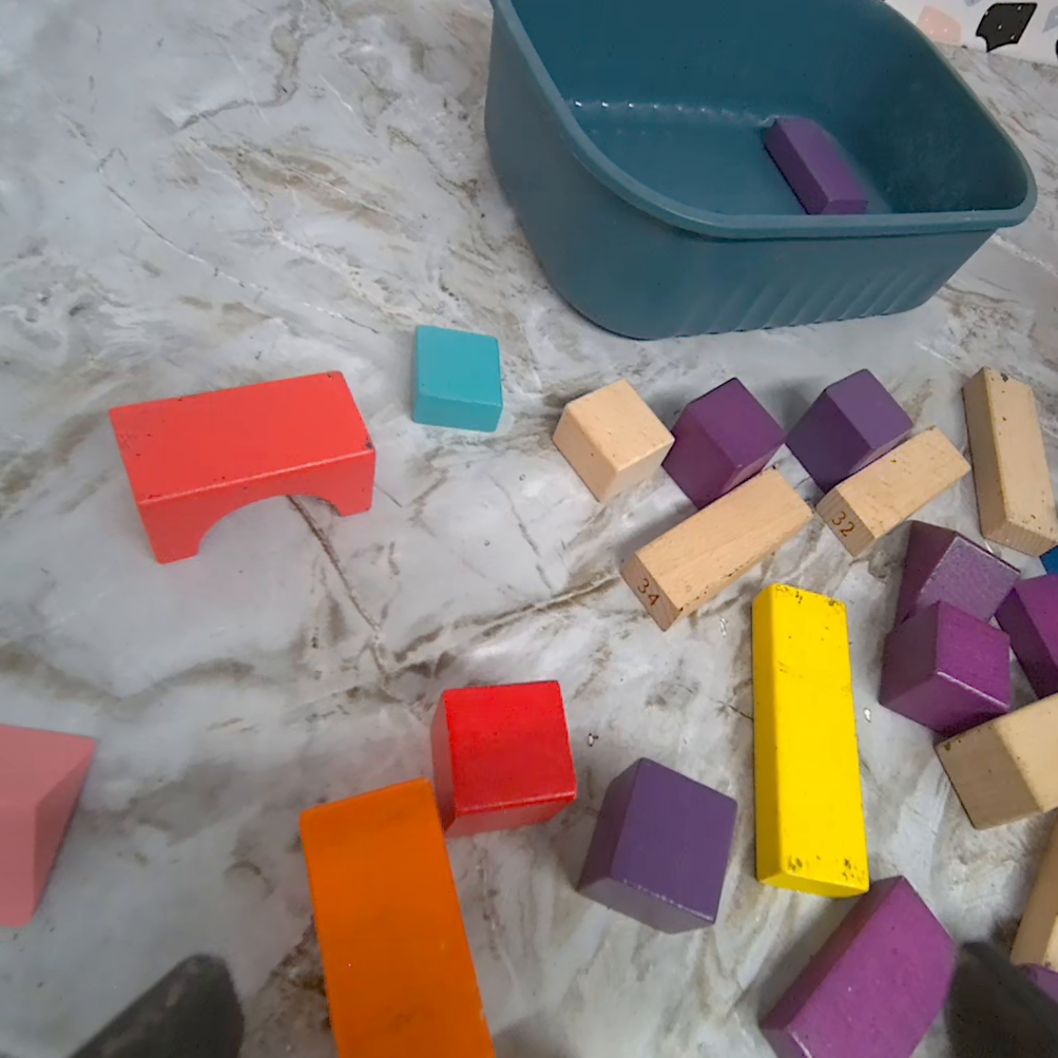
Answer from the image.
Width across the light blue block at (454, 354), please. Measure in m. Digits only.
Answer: 0.028
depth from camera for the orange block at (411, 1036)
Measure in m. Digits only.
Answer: 0.141
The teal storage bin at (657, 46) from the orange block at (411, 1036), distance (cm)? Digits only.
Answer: 38.5
